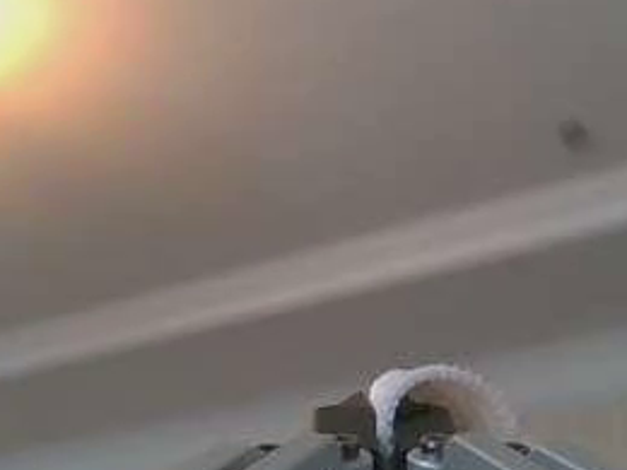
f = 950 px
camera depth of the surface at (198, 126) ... 2.52 m
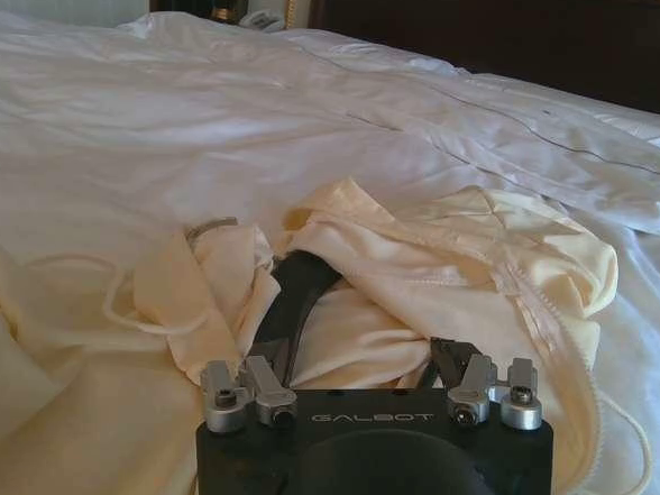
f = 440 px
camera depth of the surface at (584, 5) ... 1.44 m
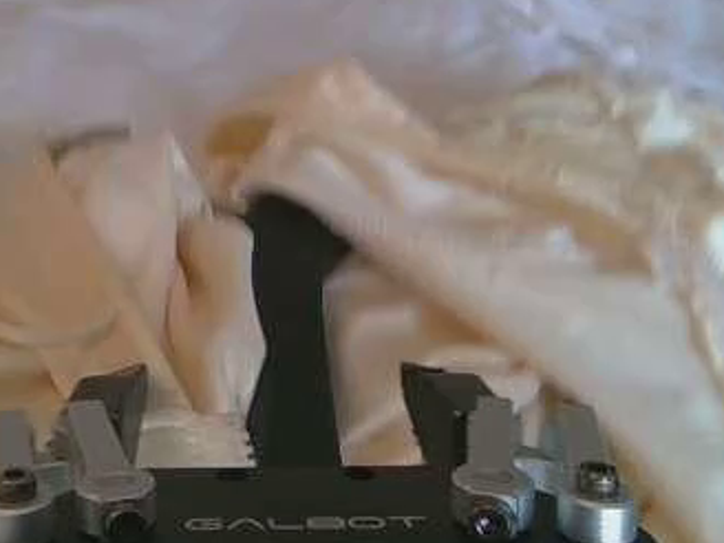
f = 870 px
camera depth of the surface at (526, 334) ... 0.28 m
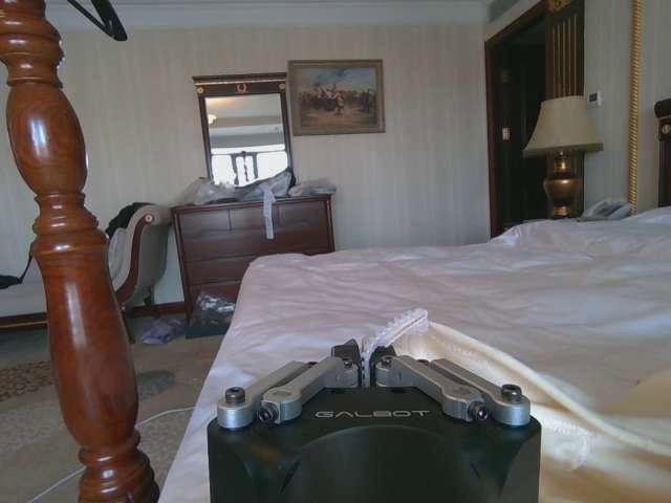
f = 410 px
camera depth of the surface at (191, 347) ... 2.60 m
